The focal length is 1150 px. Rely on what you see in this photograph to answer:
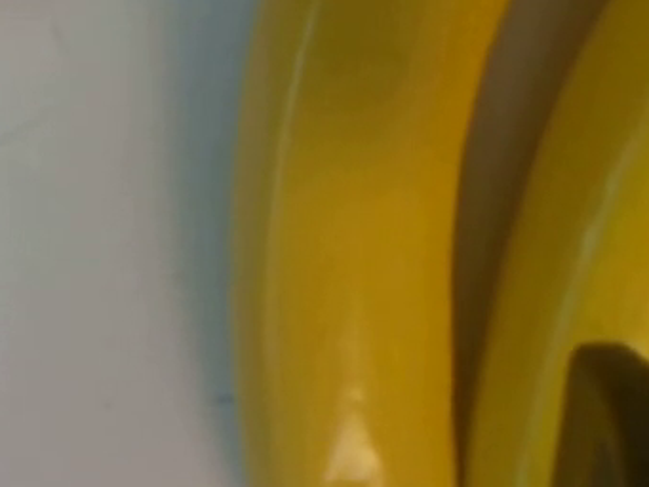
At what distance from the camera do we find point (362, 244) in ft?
0.604

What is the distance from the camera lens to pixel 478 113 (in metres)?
0.213

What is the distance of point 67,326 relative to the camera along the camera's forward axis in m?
0.225

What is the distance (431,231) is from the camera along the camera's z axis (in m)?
0.190

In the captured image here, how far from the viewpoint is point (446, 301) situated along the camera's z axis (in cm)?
19.8

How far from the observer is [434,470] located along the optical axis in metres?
0.196

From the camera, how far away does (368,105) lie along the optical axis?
179 millimetres

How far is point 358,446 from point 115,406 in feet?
0.194

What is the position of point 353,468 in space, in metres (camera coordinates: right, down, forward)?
(0.005, 0.037, 0.190)

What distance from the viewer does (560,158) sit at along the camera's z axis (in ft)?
0.609

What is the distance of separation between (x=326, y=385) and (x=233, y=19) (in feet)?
0.238

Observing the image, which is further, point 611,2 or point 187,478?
point 187,478

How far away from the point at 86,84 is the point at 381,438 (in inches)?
3.44

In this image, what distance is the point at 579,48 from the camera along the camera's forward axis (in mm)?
210

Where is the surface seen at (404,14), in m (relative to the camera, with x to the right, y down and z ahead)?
(0.012, -0.035, 0.178)

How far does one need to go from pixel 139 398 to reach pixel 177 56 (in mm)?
67

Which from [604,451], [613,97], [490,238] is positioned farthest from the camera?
[490,238]

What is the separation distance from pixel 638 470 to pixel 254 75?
0.357 ft

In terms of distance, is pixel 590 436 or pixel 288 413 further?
pixel 288 413

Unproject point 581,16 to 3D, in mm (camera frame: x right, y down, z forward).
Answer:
(45, -40, 209)

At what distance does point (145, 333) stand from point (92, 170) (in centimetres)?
3.4

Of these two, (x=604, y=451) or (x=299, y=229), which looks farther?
(x=299, y=229)

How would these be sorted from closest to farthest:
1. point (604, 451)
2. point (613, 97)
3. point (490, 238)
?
point (604, 451), point (613, 97), point (490, 238)
